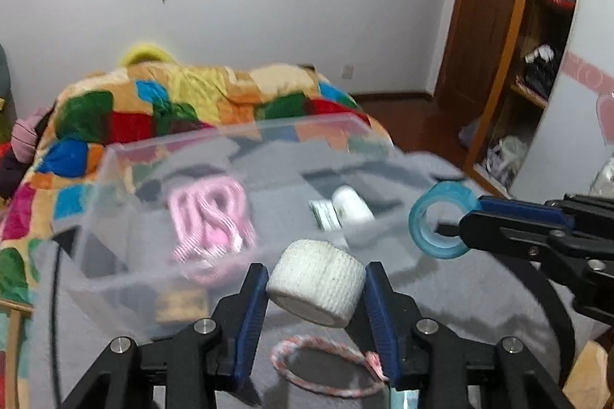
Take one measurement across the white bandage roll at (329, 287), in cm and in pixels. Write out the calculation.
True span: about 3.5 cm
Endpoints: (278, 262), (357, 301)
Span in pixels = sqrt((357 - 278)^2 + (301 - 262)^2) = 88 px
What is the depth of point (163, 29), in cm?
119.9
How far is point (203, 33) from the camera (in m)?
1.322
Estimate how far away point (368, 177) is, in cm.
33.5
